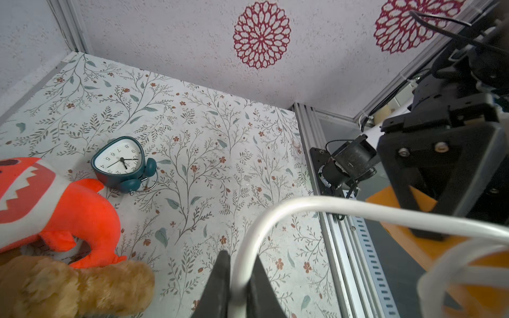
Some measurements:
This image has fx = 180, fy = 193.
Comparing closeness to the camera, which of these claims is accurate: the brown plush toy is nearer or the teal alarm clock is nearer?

The brown plush toy is nearer

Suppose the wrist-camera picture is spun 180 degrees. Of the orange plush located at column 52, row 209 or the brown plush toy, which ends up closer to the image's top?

The brown plush toy

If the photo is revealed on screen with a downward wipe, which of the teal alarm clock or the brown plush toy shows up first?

The teal alarm clock

